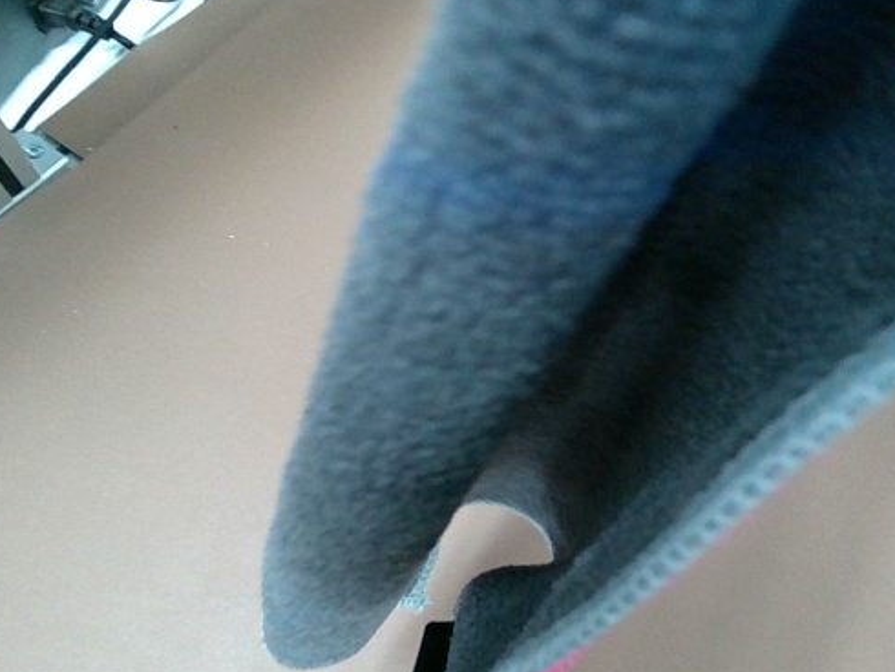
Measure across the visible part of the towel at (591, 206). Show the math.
Actual size ≈ 6.3 cm
Opposite edges: (433, 27), (811, 454)
Size in the image = √((811 - 433)² + (454 - 27)²) = 570 px
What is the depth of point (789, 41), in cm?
7.3
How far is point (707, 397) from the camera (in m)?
0.12
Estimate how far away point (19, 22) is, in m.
0.49
